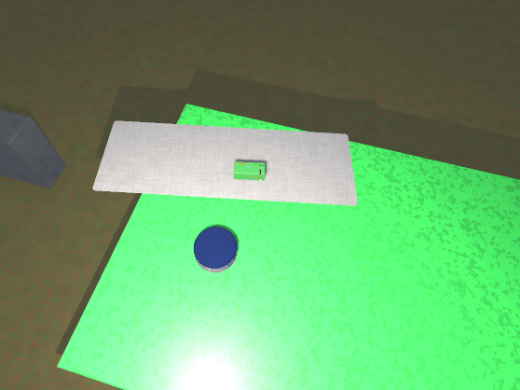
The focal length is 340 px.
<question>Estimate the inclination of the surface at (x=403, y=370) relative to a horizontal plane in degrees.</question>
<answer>0°</answer>
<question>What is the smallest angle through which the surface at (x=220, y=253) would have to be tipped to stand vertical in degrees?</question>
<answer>90°</answer>
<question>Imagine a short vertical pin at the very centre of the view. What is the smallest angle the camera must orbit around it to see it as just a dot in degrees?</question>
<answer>29°</answer>
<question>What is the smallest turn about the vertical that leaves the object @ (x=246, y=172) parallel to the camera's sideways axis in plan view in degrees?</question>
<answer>0°</answer>
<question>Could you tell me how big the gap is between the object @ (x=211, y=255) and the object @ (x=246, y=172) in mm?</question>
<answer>133 mm</answer>
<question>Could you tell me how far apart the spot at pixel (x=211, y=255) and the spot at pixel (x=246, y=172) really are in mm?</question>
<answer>205 mm</answer>
